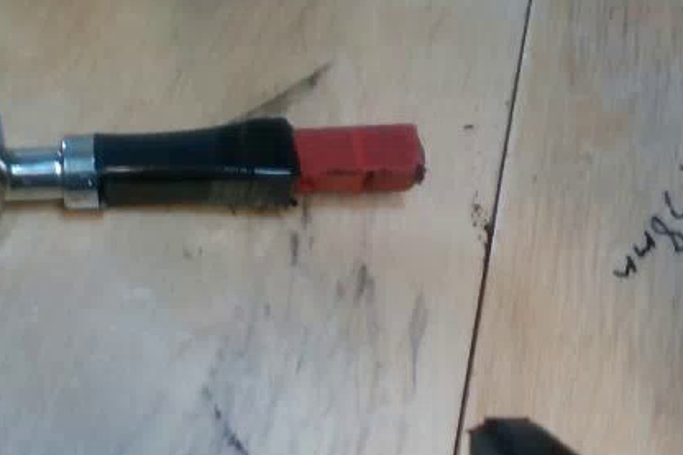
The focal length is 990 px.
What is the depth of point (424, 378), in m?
0.345
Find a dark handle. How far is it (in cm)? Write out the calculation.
Location: (240, 165)
Endpoints: (96, 162), (297, 162)
Apparent span = 297 - 96 = 201 px
True span ≈ 7.0 cm
Distance = focal length · true span / apparent span = 990 · 7.0 / 201 = 34.5 cm
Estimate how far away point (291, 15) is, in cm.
41.4
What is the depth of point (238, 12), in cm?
41.2
